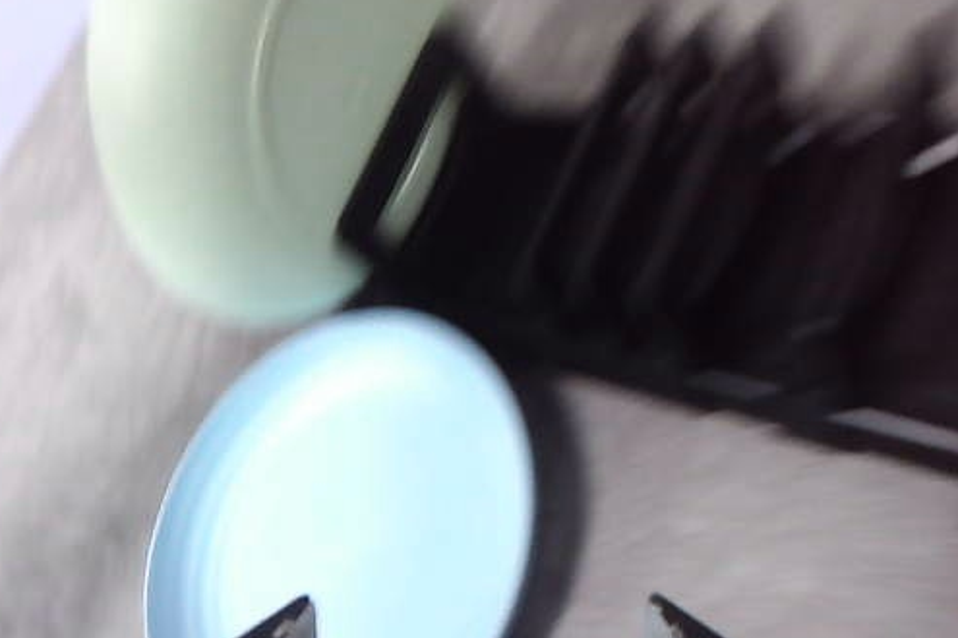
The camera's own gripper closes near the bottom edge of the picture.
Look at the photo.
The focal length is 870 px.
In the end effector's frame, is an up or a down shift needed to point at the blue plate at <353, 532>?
down
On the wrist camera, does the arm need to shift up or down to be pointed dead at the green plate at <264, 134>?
up
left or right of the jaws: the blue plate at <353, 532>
left
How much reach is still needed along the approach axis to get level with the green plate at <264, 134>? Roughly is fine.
about 19 centimetres
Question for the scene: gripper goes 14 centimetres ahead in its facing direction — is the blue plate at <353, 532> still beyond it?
yes
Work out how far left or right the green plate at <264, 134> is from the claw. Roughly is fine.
7 centimetres to the left
